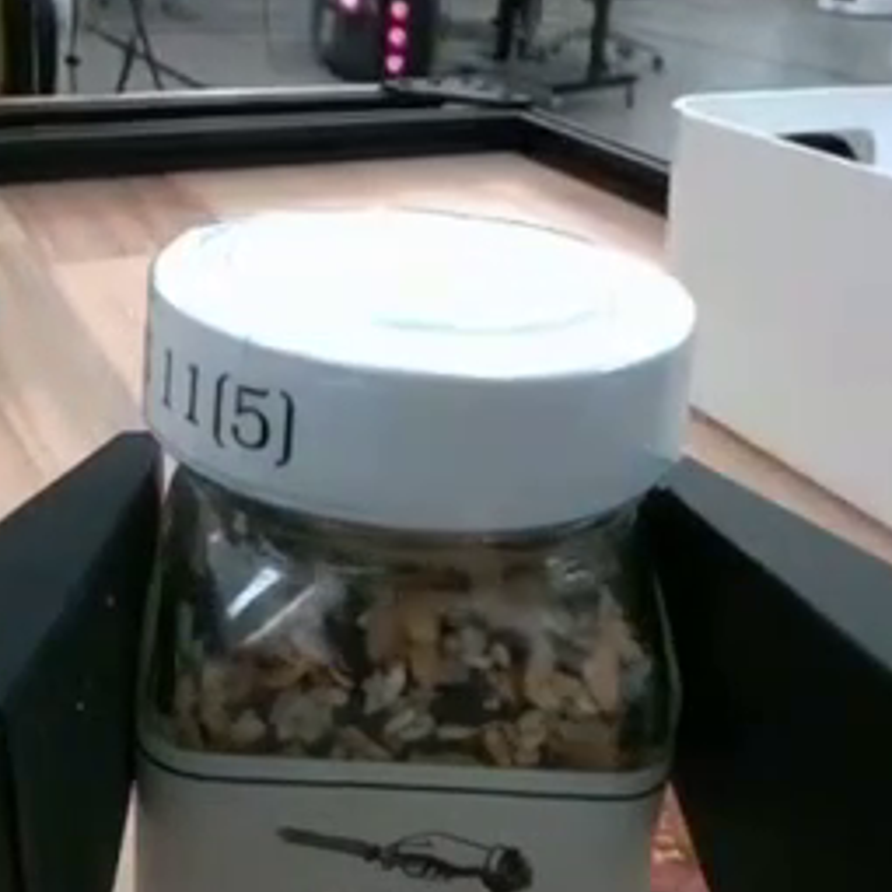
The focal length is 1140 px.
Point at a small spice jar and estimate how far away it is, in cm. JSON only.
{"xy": [421, 362], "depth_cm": 7.4}
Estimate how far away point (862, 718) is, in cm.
6.5
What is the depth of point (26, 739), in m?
0.064
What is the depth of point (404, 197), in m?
0.513
